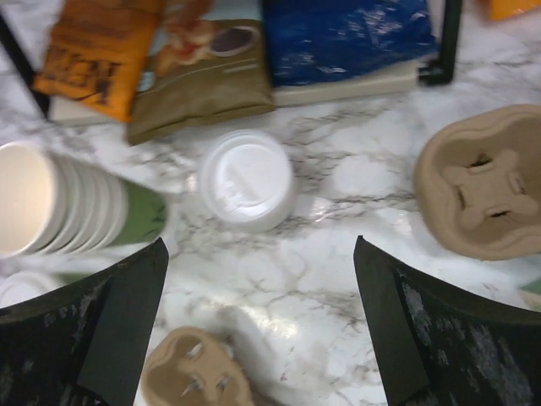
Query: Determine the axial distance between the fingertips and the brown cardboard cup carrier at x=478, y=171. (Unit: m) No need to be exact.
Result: 0.11 m
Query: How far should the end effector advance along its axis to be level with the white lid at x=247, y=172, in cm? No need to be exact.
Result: 15 cm
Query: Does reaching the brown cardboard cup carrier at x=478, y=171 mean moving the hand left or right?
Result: right
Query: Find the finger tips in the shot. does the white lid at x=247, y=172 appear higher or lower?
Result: higher
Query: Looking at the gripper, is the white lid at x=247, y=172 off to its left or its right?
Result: left
